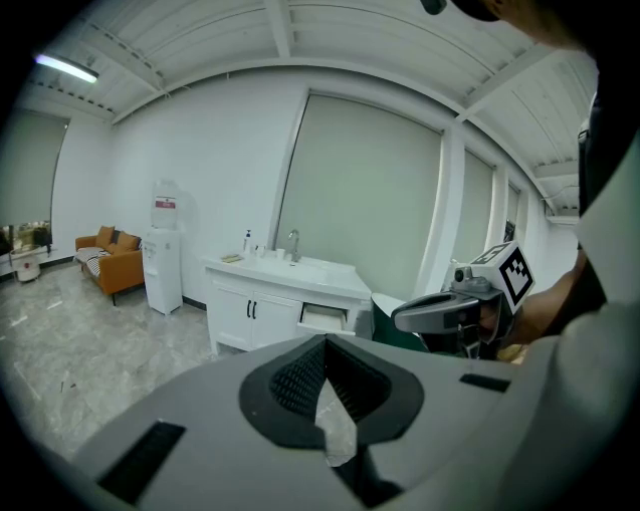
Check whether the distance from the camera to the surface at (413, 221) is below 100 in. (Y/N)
Y

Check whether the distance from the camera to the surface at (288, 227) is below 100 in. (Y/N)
Y

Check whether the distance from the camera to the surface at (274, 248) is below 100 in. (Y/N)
Y

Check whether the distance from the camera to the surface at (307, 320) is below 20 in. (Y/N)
N

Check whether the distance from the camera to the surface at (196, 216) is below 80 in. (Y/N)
Y

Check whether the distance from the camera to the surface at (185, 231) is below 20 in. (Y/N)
N

